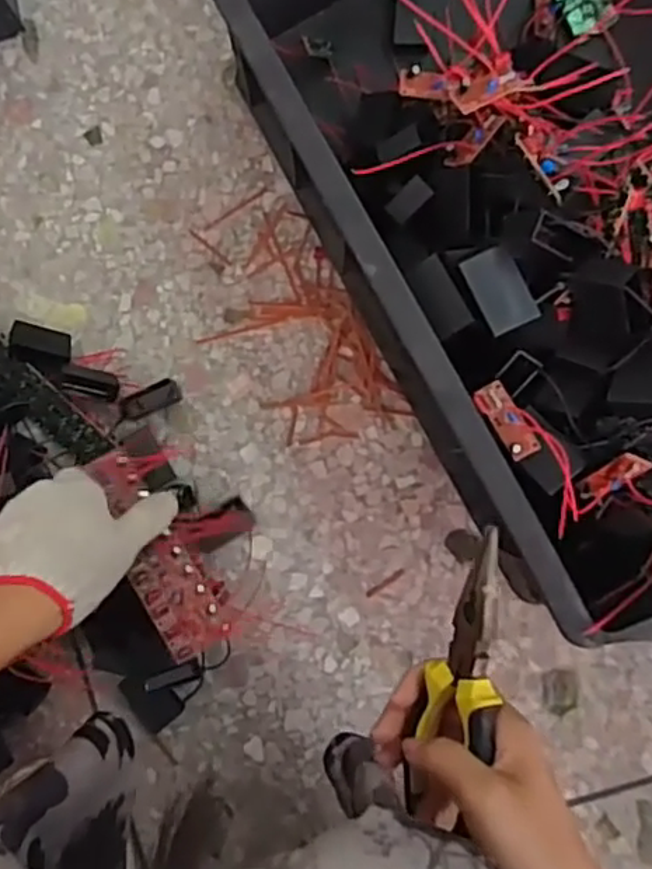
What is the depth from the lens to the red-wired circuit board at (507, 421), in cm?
45.2
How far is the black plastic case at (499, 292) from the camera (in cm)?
46.1
